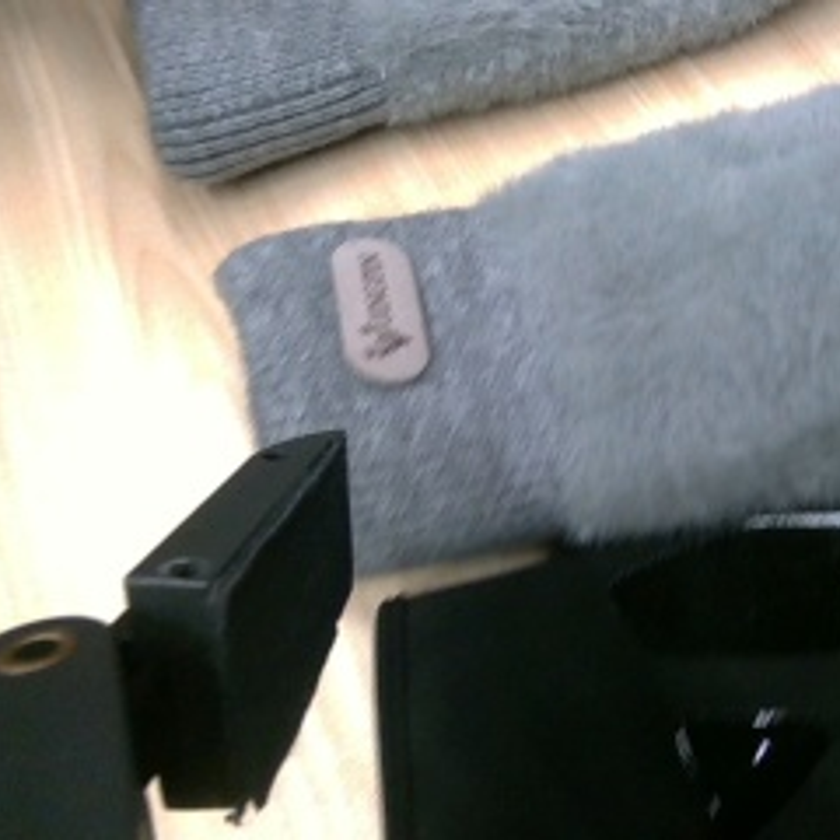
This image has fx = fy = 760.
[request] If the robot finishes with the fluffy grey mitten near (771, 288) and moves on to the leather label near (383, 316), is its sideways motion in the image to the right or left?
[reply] Left
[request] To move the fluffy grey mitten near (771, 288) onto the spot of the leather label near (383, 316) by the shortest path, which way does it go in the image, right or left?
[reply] Left
